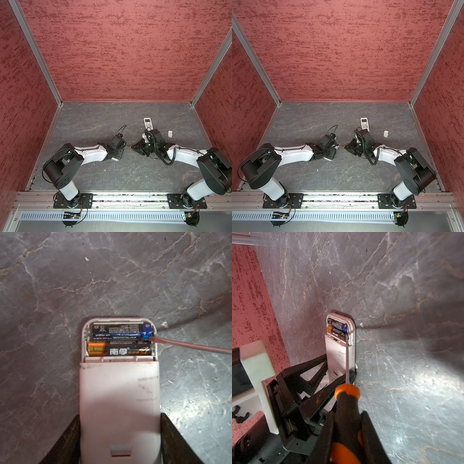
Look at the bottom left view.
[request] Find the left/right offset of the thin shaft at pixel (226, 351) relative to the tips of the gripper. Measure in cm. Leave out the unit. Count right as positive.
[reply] +8.6
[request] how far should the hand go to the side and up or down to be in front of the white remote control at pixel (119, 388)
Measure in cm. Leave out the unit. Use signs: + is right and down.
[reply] (+0.1, -2.8)
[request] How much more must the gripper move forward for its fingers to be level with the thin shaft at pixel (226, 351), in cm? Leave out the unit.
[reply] 2.9
